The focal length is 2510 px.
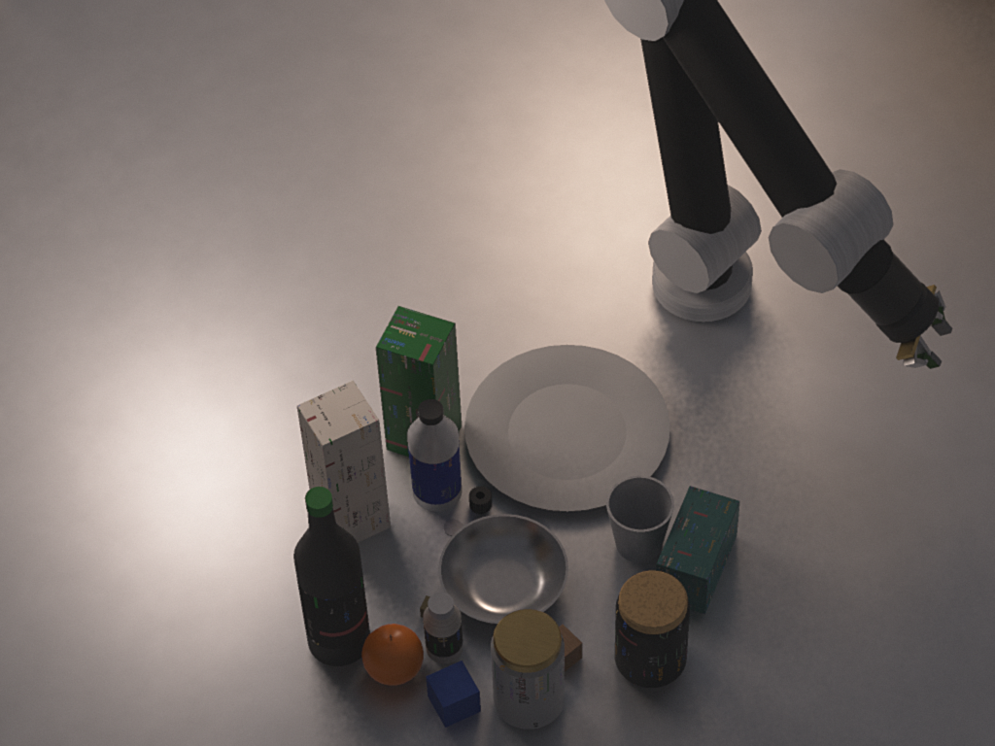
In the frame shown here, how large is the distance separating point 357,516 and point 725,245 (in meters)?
0.592

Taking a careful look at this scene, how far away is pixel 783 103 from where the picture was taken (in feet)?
9.609

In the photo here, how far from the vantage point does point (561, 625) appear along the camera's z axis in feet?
9.750

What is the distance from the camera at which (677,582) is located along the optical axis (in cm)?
288.6

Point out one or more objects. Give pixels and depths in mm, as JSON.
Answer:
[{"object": "block", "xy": [453, 694], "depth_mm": 2906}, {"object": "bowl", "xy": [502, 567], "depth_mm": 3059}]

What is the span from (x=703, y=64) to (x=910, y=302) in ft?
1.229

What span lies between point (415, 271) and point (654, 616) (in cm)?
70.3

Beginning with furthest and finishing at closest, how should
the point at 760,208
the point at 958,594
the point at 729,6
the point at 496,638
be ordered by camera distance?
the point at 729,6
the point at 760,208
the point at 958,594
the point at 496,638

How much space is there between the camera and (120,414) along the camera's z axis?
322.0 centimetres

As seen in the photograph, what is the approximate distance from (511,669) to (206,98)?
1.107 meters

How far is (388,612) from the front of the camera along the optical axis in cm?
303.0

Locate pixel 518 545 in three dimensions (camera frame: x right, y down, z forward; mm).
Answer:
(26, 211, 3071)

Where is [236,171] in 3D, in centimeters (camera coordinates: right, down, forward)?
(-36.0, -27.8, 346.6)

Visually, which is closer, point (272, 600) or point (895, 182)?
point (272, 600)

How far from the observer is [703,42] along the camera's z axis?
2915 millimetres

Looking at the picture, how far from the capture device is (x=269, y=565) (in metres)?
3.074

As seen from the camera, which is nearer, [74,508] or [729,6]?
[74,508]

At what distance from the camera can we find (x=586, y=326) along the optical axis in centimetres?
328.6
